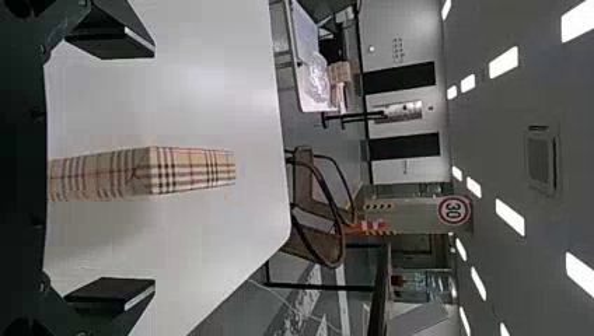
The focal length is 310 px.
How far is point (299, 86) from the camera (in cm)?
120.9
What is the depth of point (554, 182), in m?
3.332
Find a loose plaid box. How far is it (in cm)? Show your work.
Position in the image: (185, 170)
Opposite edges: (138, 149), (143, 195)
Size in pixels = √((143 - 138)² + (195 - 149)²) = 46 px
True size ≈ 2.9 cm
Depth = focal length × true size / size in pixels = 310 × 2.9 / 46 = 19.5 cm
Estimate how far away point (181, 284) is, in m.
0.352
